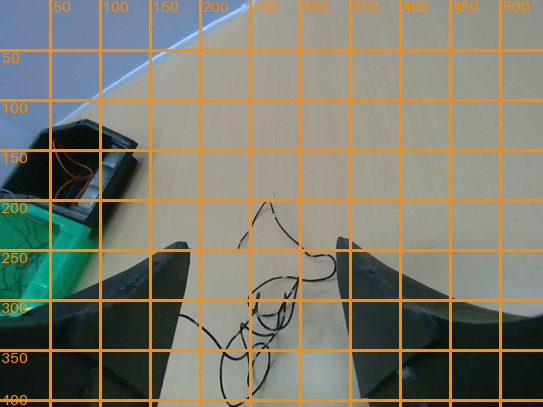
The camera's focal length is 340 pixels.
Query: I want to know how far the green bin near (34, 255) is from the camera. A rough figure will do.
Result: 45 cm
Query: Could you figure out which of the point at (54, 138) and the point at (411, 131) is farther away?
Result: the point at (54, 138)
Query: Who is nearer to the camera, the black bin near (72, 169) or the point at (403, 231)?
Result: the point at (403, 231)
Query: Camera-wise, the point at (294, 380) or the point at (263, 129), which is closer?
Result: the point at (294, 380)
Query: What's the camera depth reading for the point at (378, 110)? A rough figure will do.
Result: 28 cm
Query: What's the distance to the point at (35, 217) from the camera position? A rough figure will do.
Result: 37 cm
